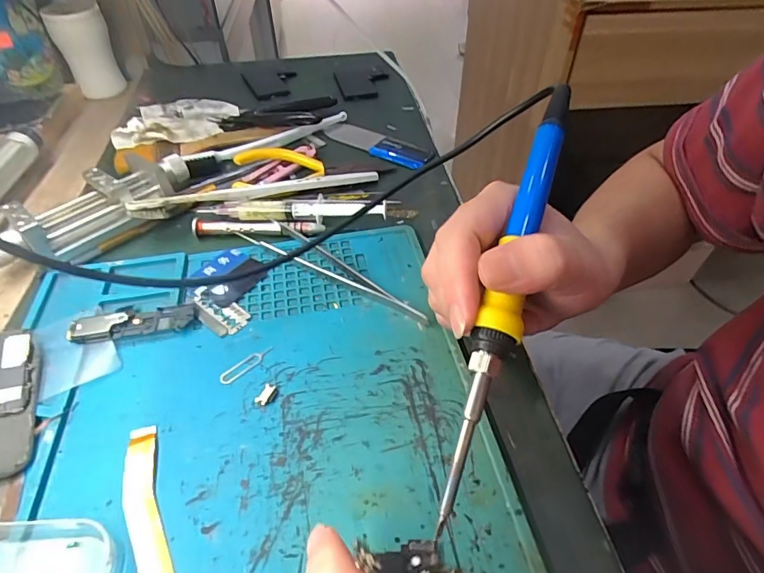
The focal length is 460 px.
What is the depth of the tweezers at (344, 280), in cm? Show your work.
Edges: (234, 233), (428, 319)
True size across the view ~ 14.0 cm
Size in the image = sqrt((428 - 234)**2 + (319 - 233)**2) = 212 px
Depth = focal length * true size / size in the image = 460 * 14.0 / 212 = 30.4 cm
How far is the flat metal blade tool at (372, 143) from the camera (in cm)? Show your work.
Edges: (329, 128), (427, 162)
True size across the view ~ 9.7 cm
Size in the image = sqrt((427 - 329)**2 + (162 - 128)**2) = 104 px
Depth = focal length * true size / size in the image = 460 * 9.7 / 104 = 42.9 cm
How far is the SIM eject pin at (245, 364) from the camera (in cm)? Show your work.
Edges: (219, 382), (271, 348)
True size across the view ~ 3.4 cm
Size in the image = sqrt((271 - 219)**2 + (382 - 348)**2) = 62 px
Depth = focal length * true size / size in the image = 460 * 3.4 / 62 = 25.2 cm
